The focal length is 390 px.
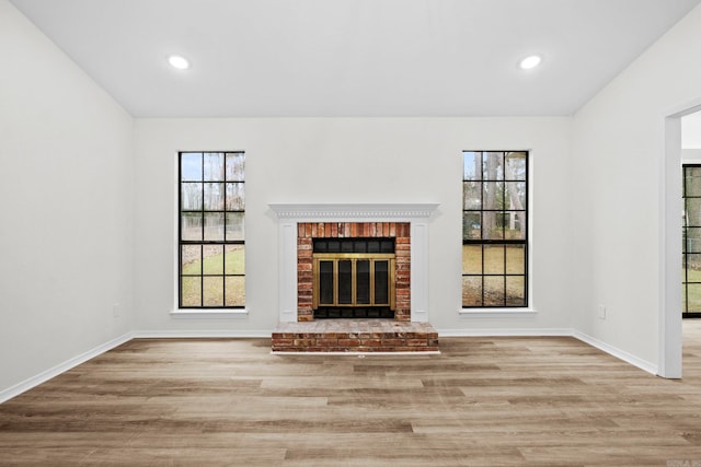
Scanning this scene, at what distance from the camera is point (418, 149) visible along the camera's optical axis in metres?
4.35

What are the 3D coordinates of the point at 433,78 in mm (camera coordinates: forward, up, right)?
(3656, 1458, 775)

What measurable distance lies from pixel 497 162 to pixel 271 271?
113 inches

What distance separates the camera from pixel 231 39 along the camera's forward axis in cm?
315

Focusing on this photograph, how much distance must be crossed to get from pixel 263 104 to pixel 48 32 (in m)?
1.78

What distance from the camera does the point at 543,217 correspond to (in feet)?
14.3

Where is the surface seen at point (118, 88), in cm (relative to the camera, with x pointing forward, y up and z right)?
(377, 141, -224)

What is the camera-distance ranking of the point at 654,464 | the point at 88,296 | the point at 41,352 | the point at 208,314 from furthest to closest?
the point at 208,314, the point at 88,296, the point at 41,352, the point at 654,464

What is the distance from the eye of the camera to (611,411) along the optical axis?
2488 millimetres

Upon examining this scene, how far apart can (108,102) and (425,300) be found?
3859mm

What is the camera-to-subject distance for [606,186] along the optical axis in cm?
378

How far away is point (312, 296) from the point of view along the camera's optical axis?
439 cm

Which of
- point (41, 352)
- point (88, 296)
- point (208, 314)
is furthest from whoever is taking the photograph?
point (208, 314)

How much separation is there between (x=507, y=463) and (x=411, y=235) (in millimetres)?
2655

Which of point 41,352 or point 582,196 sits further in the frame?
point 582,196

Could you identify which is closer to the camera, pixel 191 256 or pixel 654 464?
pixel 654 464

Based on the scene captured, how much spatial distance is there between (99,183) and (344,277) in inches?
103

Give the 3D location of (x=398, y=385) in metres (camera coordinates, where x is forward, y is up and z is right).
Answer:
(2.92, -1.14, 0.36)

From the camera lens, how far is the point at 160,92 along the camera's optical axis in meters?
3.85

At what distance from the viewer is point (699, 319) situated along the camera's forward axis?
5.15 meters

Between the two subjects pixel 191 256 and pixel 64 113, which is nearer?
pixel 64 113

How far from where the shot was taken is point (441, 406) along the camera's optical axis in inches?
101

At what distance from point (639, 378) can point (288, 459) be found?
9.19 feet
